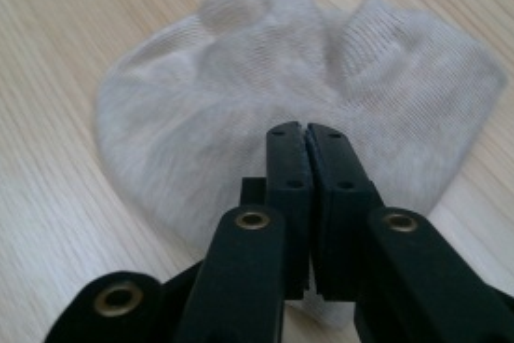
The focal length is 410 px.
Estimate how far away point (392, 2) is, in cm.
14.5
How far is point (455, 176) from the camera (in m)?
0.118
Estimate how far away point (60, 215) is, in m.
0.110
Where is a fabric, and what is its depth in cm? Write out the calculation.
Location: (269, 60)
Edges: (97, 138), (501, 73)
Size in pixels = √((501 − 97)² + (138 − 73)²) = 409 px
True size ≈ 12.9 cm
Distance from the camera = focal length × true size ÷ size in pixels = 410 × 12.9 ÷ 409 = 12.9 cm
